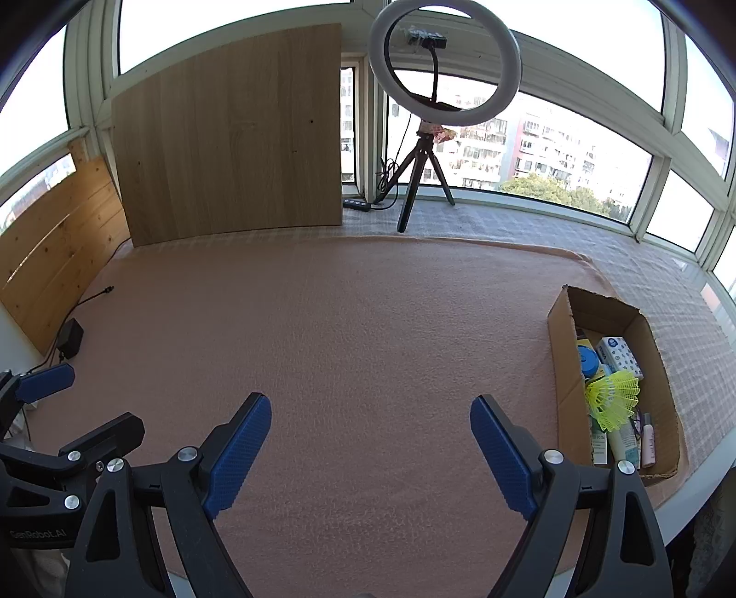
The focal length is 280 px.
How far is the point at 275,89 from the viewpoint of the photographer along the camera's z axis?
1.182 feet

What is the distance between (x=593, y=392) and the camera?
21.2 cm

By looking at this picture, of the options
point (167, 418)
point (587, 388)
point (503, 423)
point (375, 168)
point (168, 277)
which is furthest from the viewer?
point (375, 168)

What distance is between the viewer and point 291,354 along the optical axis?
0.326 metres

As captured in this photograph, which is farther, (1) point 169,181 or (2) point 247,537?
(1) point 169,181

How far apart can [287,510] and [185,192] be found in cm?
60.0

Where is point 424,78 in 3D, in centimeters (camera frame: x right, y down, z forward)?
(9.9, -43.3, 36.6)

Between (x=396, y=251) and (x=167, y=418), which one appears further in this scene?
(x=396, y=251)

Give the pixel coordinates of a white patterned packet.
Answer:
(619, 357)

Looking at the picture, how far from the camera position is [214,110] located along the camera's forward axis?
36.9 centimetres

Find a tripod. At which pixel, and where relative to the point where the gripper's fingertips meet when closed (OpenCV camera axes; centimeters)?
(418, 166), offset (9.0, -32.0, 34.0)

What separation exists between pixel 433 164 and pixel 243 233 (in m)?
0.411

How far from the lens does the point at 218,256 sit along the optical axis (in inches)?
18.47

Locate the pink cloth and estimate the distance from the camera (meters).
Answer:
[368,331], 0.350 meters

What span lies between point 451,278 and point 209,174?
0.502 meters

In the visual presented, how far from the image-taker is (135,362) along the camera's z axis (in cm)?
30.7

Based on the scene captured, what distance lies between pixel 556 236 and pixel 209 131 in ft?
2.580

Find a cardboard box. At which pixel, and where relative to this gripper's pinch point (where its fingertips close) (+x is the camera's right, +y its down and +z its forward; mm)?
(560, 359), offset (235, 13, 162)

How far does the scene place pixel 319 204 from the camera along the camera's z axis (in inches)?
19.76

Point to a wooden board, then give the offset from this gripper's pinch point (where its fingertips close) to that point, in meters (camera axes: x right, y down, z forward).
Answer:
(230, 138), offset (-0.264, -0.378, 0.281)

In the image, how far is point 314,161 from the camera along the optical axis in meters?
0.450

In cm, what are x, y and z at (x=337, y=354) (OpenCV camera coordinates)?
(-3.7, 4.1, 32.7)

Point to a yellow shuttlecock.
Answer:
(614, 398)
